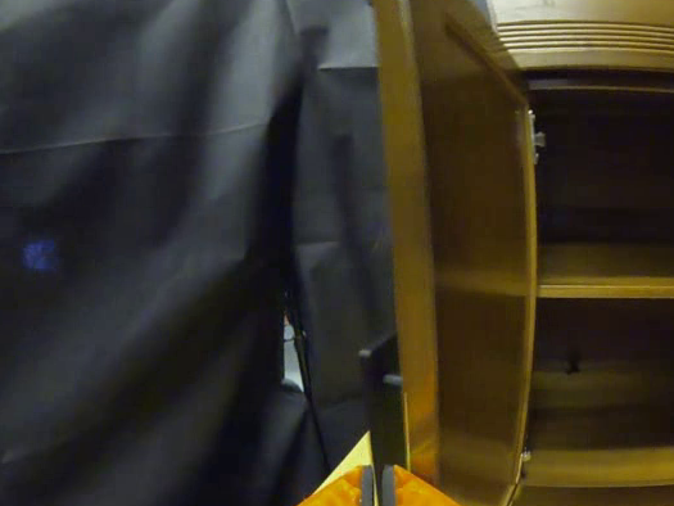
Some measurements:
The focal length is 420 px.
Given the spot at pixel (393, 41) and the spot at pixel (239, 147), the farther one from the lens is the spot at pixel (239, 147).
In camera coordinates, the spot at pixel (342, 429) has a depth of 824mm.
From the lens, the bottom shelf at pixel (666, 434) is about 394mm away.
The spot at pixel (189, 384) and the bottom shelf at pixel (666, 434) are 716mm apart.
